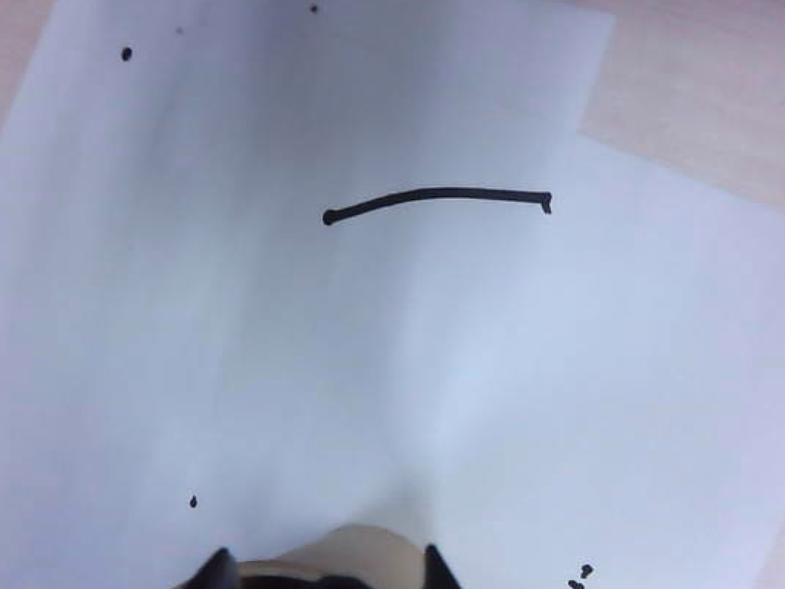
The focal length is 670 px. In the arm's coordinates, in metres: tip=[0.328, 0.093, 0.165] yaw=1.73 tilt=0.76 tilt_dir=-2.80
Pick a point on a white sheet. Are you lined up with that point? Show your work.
White sheet: at (526, 389)
Where the gripper would land if lowered vertically: (439, 486)
Offset right in the image ≈ 0.028 m
Offset up in the image ≈ 0.032 m
Image right, in the arm's axes = (cos(yaw), sin(yaw)) = (cos(1.73), sin(1.73)) = (-0.159, 0.987)
Image up, in the arm's axes = (-sin(yaw), cos(yaw)) = (-0.987, -0.159)
Move = offset right * image right + offset up * image up = 0.028 * (-0.159, 0.987) + 0.032 * (-0.987, -0.159) = (-0.036, 0.023) m
Goal = tip + move = (0.328, 0.093) + (-0.036, 0.023) = (0.292, 0.116) m
Length of the move = sqrt((-0.036)^2 + 0.023^2) = 0.043 m
Lined up (within 0.02 m)? 0.043 >= 0.02, so no
